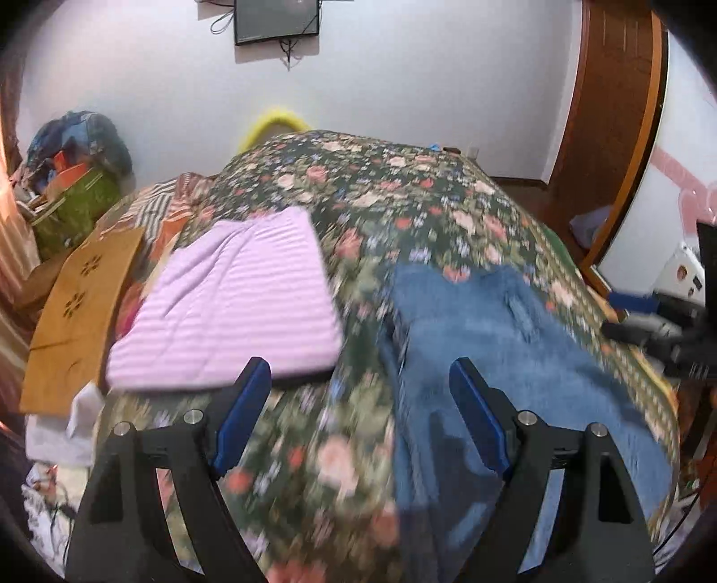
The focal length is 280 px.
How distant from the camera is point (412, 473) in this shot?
0.478 feet

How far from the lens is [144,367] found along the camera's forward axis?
8.64 inches

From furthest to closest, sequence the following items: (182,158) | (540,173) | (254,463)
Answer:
(540,173) → (182,158) → (254,463)

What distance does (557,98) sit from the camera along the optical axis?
1.35 metres

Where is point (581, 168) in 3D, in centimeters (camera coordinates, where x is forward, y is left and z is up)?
(142.9, -166.4, 91.2)

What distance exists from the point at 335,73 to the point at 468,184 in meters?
1.11

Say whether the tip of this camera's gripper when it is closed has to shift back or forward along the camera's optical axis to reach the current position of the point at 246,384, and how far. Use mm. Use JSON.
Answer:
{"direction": "back", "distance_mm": 46}

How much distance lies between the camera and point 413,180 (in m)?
0.52

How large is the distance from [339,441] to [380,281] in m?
0.20

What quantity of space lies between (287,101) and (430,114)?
833 mm

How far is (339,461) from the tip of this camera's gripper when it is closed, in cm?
11.6

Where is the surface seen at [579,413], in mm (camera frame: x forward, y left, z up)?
(149, -172, -97)

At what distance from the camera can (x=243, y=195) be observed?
518mm

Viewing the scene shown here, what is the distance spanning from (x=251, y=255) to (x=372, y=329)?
7.24 inches

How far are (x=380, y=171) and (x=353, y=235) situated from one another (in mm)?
268

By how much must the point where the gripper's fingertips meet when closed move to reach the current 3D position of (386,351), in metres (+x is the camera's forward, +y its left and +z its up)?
(0.132, -0.024, -0.026)

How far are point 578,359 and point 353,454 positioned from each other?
0.693 feet

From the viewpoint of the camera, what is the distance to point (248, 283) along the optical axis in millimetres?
305

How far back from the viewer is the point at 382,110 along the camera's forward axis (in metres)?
1.30

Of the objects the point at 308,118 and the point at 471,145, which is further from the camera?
the point at 471,145

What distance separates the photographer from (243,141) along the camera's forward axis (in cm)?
121.3

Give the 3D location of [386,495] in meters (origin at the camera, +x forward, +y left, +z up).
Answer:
(0.157, -0.018, -0.148)

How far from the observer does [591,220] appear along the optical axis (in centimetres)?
125.9

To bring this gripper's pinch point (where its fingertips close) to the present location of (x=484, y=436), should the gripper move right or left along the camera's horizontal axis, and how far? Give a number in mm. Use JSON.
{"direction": "right", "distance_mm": 40}

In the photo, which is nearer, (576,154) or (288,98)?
(288,98)

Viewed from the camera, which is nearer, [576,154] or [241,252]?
[241,252]

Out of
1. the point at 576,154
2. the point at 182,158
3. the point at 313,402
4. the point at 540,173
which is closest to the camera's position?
the point at 313,402
